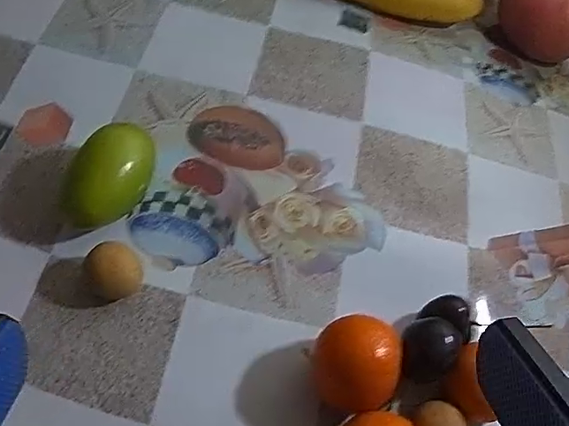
Q1. Any idea how wide the smooth green oval fruit @ (107, 176) is? Measure in inches.
A1. 1.4 inches

Q2. How wide must the gripper open to fit around the small brown oval fruit @ (112, 268)? Measure in inches.
A2. 0.9 inches

Q3. Tell me the distance from the camera to the smooth green oval fruit @ (107, 176). Measure in inches.
A3. 9.0 inches

Q4. The smooth green oval fruit @ (107, 176): how long? Measure in inches.
A4. 2.0 inches

